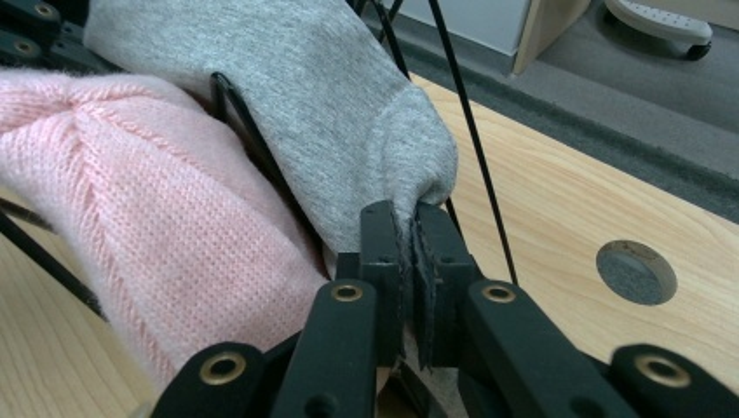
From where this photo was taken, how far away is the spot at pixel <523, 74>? ~135 cm.
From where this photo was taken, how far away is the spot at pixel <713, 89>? ~124 cm.
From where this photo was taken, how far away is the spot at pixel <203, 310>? ~8 cm.
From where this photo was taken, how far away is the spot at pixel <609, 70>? ~133 cm.
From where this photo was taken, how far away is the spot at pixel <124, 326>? ~8 cm.
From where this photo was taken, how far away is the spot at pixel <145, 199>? ~8 cm.
